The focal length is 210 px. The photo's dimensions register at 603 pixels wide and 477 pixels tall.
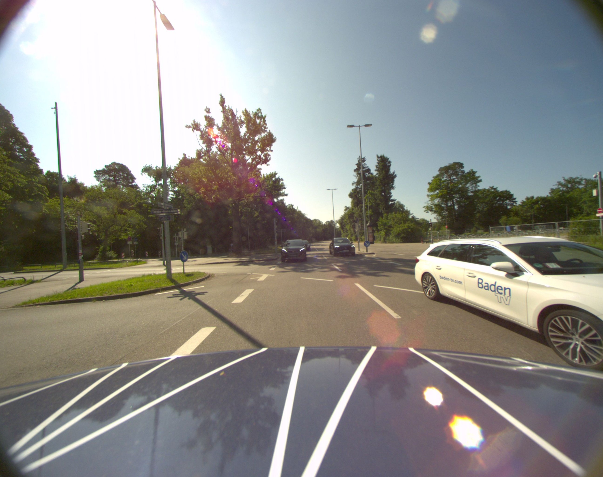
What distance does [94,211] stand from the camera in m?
31.7

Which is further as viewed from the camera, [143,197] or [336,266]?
[143,197]

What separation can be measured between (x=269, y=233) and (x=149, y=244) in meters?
34.7

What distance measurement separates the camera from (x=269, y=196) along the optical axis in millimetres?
25178

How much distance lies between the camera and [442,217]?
2528 inches

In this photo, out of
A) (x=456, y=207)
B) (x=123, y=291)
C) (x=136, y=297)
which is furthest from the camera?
(x=456, y=207)

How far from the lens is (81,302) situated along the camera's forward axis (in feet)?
21.9

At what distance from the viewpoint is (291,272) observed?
10910 millimetres

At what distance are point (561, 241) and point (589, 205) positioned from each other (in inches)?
2512

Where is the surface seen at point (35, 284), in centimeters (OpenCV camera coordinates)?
(-1490, 240, 1179)

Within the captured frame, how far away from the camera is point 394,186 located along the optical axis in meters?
56.2

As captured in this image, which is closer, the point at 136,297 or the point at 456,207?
the point at 136,297

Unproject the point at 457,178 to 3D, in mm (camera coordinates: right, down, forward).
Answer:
(46115, -18636, 63020)

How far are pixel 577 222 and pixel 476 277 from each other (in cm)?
2773

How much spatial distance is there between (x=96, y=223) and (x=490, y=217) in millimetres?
112507

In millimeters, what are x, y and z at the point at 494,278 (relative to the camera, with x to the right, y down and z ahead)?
(3073, 601, 3387)

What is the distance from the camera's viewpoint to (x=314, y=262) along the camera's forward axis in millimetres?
15118

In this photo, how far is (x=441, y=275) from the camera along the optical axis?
14.7ft

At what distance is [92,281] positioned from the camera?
12.3 meters

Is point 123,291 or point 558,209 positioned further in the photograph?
point 558,209

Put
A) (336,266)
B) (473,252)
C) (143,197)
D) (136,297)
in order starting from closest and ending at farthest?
(473,252) < (136,297) < (336,266) < (143,197)

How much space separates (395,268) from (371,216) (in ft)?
189

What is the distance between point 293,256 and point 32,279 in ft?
57.7
